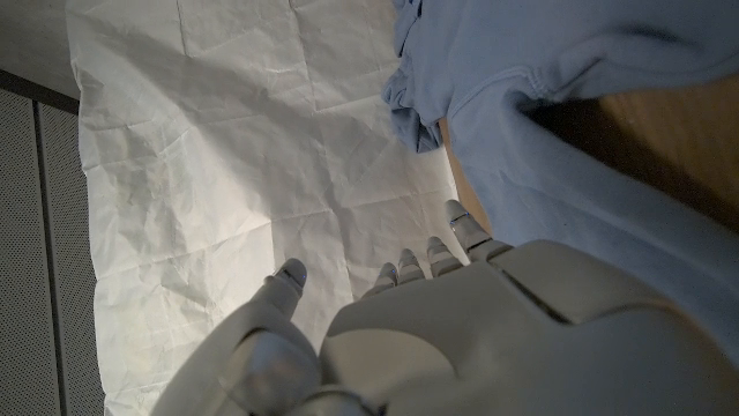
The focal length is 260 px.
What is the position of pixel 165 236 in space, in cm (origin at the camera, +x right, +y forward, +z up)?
(-43.7, 56.7, -4.4)

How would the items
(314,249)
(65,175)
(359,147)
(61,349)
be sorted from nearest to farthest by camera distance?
1. (314,249)
2. (359,147)
3. (61,349)
4. (65,175)

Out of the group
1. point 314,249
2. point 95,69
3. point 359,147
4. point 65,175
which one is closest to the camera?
point 314,249

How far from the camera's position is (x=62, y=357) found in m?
1.017

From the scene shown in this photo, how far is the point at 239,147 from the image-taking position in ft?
1.767

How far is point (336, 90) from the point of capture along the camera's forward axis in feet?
1.960

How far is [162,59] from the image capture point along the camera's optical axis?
650 mm

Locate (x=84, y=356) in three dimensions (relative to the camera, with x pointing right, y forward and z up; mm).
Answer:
(-1170, 1078, -547)

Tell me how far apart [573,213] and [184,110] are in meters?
0.706

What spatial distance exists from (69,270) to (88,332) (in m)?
0.255

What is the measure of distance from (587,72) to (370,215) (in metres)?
0.404

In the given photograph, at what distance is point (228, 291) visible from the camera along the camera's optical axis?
1.716 feet

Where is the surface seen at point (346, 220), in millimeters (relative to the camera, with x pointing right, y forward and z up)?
(-33, 508, -10)

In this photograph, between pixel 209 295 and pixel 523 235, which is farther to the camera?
pixel 209 295

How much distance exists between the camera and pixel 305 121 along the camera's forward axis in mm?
578

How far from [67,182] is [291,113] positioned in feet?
4.310

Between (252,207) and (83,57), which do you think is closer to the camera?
(252,207)

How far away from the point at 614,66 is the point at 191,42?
86.1 cm

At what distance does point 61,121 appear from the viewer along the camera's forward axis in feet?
3.923

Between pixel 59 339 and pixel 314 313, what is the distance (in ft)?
4.209

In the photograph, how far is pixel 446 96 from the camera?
0.304 m

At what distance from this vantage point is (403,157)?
566 millimetres

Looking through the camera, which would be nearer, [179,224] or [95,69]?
[179,224]
